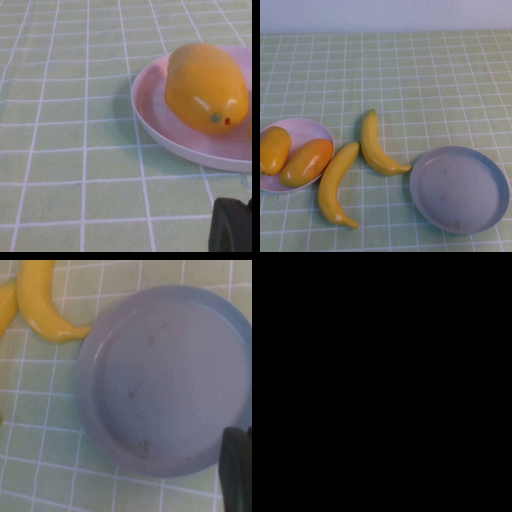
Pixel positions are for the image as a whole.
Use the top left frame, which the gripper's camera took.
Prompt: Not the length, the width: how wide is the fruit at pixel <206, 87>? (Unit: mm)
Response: 67 mm

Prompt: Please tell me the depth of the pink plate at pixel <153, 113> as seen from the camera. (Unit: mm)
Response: 355 mm

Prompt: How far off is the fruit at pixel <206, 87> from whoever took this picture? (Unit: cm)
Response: 28.9 cm

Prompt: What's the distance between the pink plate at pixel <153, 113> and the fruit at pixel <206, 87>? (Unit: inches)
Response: 3.0 in

